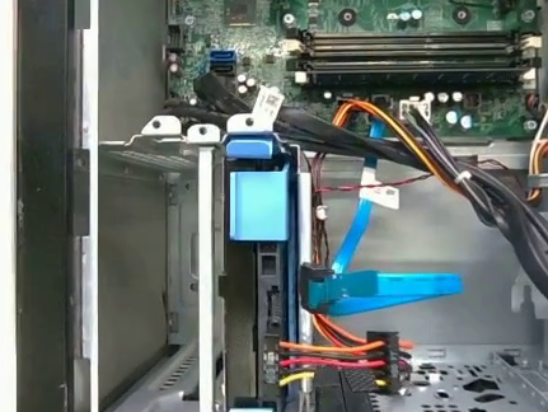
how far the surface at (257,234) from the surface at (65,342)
7.8 centimeters
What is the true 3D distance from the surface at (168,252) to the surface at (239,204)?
17.7 centimeters
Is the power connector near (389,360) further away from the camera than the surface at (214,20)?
nope
